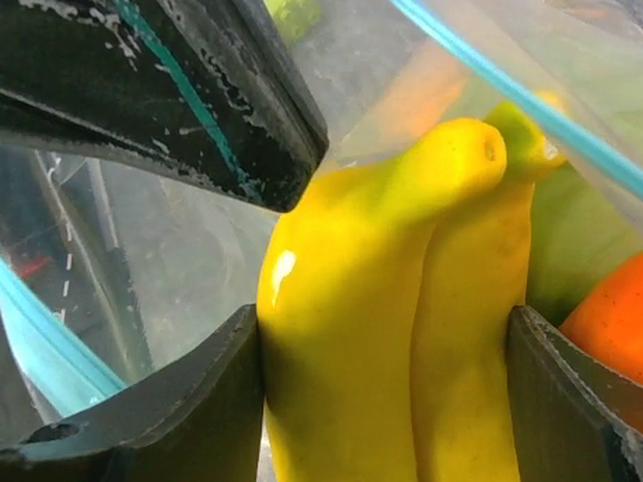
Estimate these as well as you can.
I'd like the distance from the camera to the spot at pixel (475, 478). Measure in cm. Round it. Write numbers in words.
Thirteen centimetres.

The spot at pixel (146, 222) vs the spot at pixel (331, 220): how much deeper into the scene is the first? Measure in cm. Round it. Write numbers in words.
Thirty-three centimetres.

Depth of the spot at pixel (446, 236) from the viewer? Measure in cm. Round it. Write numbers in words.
Twelve centimetres.

